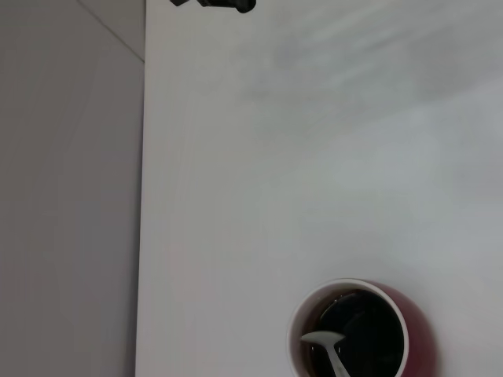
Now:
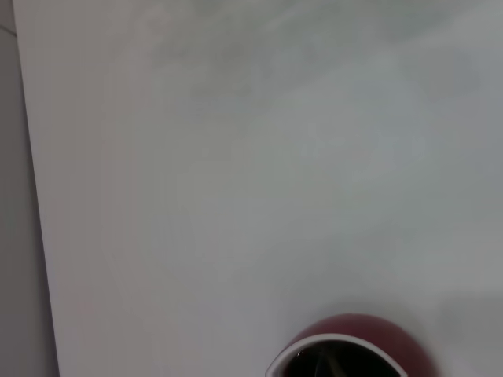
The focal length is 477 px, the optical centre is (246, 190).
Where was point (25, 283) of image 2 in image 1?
[128, 251]
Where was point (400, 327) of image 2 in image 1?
[413, 303]
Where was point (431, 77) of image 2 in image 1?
[460, 117]
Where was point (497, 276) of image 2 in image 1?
[493, 270]
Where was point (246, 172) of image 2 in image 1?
[308, 179]
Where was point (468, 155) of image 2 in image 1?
[481, 177]
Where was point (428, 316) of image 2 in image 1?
[436, 296]
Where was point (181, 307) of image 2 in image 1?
[245, 276]
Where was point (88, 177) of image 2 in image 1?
[187, 175]
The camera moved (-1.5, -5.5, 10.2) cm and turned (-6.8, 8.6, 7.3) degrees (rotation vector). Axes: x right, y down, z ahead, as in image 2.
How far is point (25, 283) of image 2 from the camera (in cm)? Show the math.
In image 1: (128, 251)
Lens distortion: small
Corrected for the turn = (128, 251) rotated by (6.8, -8.6, -7.3) degrees = (56, 215)
Parallax in y = 215 − 283 = -68 px
Pixels from centre = 215 − 190 = 25 px
Depth = (focal length × move down − pixels from centre × move ahead) / parallax = (477 × (-5.5) − 25 × 10.2) / (-68) = (-2623.5 − 255) / (-68) = -2878.5 / (-68) = 42.3 cm
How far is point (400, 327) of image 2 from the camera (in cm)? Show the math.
In image 1: (413, 303)
Lens distortion: small
Corrected for the turn = (413, 303) rotated by (6.8, -8.6, -7.3) degrees = (343, 225)
Parallax in y = 225 − 327 = -102 px
Pixels from centre = 225 − 190 = 35 px
Depth = (focal length × move down − pixels from centre × move ahead) / parallax = (477 × (-5.5) − 35 × 10.2) / (-102) = (-2623.5 − 357) / (-102) = -2980.5 / (-102) = 29.2 cm
